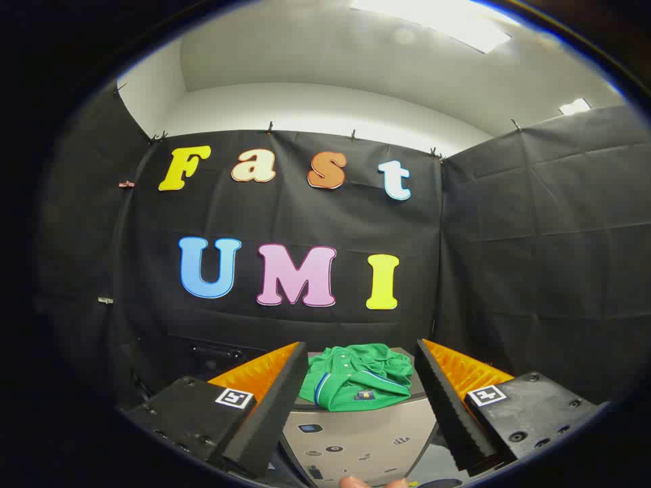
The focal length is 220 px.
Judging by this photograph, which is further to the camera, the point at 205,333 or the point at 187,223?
the point at 187,223

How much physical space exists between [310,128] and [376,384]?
1.452 meters

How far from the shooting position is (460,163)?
3.237ft

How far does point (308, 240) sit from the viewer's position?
1021 millimetres

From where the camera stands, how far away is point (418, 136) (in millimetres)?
1399

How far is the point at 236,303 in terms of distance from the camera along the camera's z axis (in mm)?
909

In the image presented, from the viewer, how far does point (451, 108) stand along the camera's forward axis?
151.9cm

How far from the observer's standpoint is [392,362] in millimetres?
401

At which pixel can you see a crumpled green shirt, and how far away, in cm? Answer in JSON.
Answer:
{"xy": [357, 376], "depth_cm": 35.4}

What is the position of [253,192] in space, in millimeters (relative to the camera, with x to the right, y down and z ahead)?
(-367, -294, 1046)

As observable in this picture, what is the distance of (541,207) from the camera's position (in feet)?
1.738

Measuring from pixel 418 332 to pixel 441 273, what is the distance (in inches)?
14.46

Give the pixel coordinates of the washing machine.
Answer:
(357,440)

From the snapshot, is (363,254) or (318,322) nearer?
(318,322)

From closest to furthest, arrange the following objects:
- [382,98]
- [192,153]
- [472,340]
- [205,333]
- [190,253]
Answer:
[472,340] < [205,333] < [190,253] < [192,153] < [382,98]

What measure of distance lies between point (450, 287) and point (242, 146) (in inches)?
56.01

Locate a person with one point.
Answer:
(357, 482)

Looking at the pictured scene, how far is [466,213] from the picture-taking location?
919 millimetres

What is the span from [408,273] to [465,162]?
769 mm

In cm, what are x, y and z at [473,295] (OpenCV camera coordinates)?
(64.3, 25.8, 79.5)
